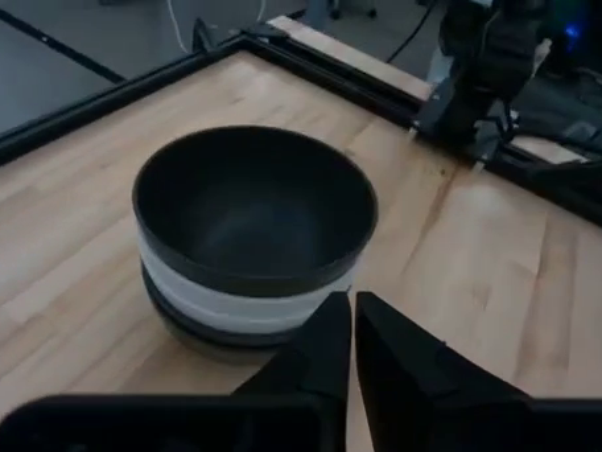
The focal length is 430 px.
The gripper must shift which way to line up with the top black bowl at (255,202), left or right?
left
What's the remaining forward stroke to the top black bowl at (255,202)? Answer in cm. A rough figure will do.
22 cm
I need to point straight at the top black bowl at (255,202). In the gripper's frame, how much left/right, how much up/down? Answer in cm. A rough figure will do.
left 6 cm, down 3 cm
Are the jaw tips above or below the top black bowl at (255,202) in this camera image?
below
